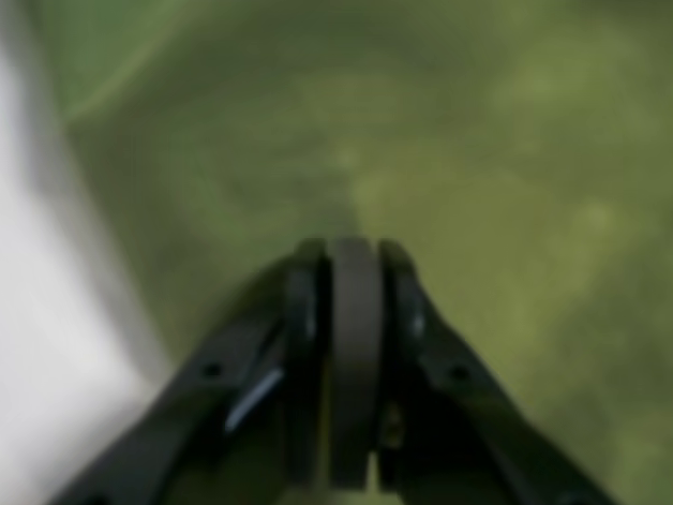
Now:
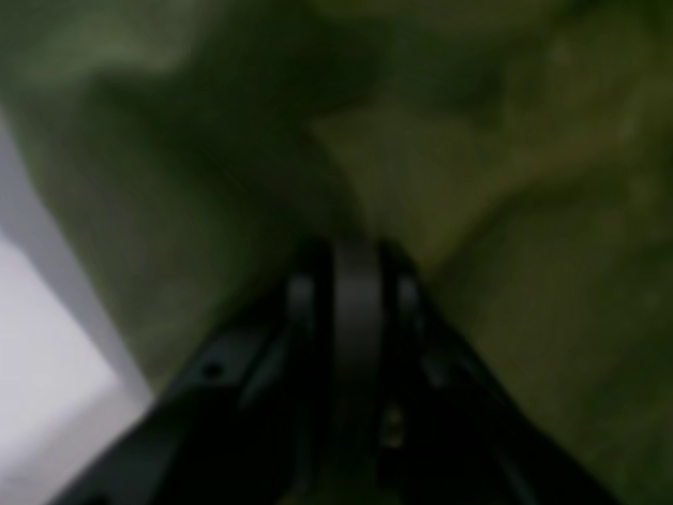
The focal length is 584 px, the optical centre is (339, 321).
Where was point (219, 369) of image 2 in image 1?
on the gripper
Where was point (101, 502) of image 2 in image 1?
on the gripper
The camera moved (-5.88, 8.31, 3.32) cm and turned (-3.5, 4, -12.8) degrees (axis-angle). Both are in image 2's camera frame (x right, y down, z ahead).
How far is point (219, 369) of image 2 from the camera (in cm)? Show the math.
Match in image 1: it moves with the camera, so can't triangulate
Depth ≈ 8.5 cm
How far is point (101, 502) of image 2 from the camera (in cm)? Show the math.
Match in image 1: it moves with the camera, so can't triangulate
Depth ≈ 6.2 cm
